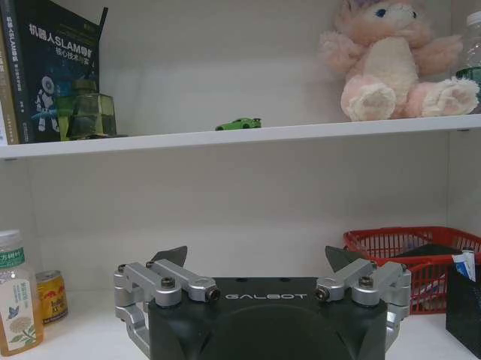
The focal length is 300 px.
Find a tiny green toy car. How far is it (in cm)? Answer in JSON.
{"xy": [244, 123], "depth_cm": 50.0}
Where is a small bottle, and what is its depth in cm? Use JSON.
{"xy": [20, 314], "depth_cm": 49.0}
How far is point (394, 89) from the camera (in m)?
0.499
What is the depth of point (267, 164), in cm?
66.6
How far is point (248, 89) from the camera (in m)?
0.648
